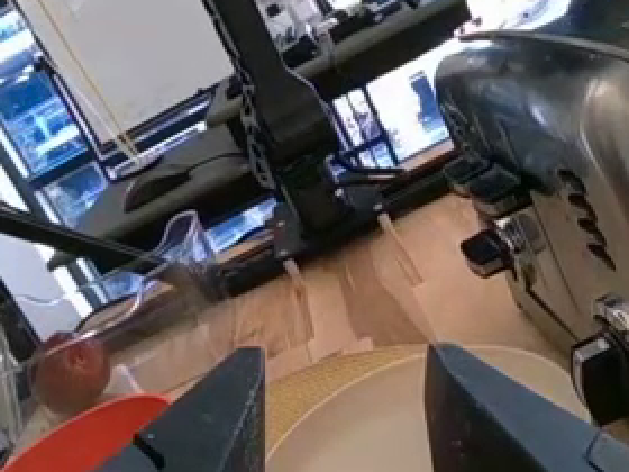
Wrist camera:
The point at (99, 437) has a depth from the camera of 48 centimetres.
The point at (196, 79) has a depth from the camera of 342 centimetres.
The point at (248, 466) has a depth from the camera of 8 centimetres.
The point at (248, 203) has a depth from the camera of 111 centimetres.
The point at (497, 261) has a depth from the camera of 42 centimetres.
